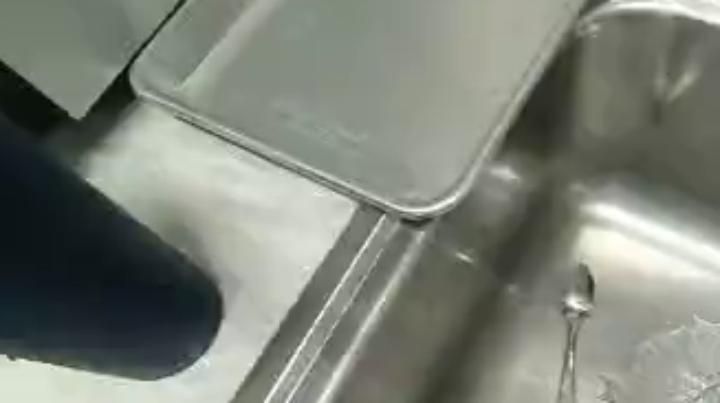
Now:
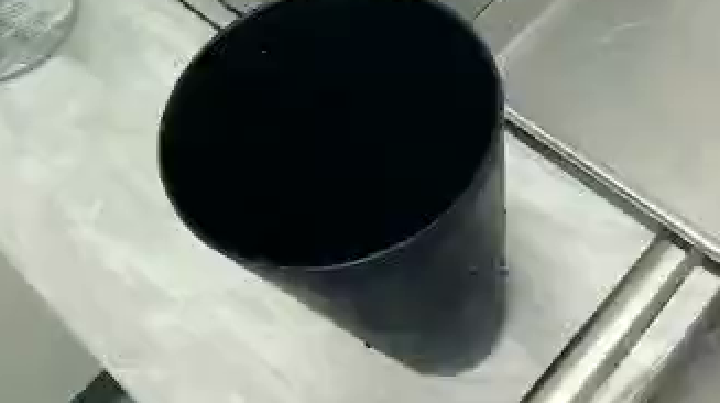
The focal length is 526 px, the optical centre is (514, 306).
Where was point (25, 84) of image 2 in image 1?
out of view
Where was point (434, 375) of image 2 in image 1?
[154, 378]
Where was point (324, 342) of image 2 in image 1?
[45, 377]
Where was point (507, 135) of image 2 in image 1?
[210, 139]
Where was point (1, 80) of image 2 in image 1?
out of view
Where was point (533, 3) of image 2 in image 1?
[221, 11]
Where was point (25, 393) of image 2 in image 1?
out of view
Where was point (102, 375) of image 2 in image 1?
out of view
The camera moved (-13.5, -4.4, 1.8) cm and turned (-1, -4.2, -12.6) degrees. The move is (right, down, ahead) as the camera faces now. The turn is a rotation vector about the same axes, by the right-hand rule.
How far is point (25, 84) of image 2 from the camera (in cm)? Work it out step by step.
In image 1: out of view, so can't triangulate
Depth by eye ≈ 35.3 cm
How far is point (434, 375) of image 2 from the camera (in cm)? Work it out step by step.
In image 1: (154, 378)
Lens distortion: small
Corrected for the turn = (154, 378) rotated by (1, 4.2, 12.6) degrees = (202, 293)
Shift in x = 202 - 434 = -232 px
Pixels from centre = 202 - 514 = -312 px
Depth = (focal length × move right - pixels from centre × move ahead) / shift = (526 × (-13.5) - (-312) × 1.8) / (-232) = (-7101 - (-561.6)) / (-232) = -6539.4 / (-232) = 28.2 cm
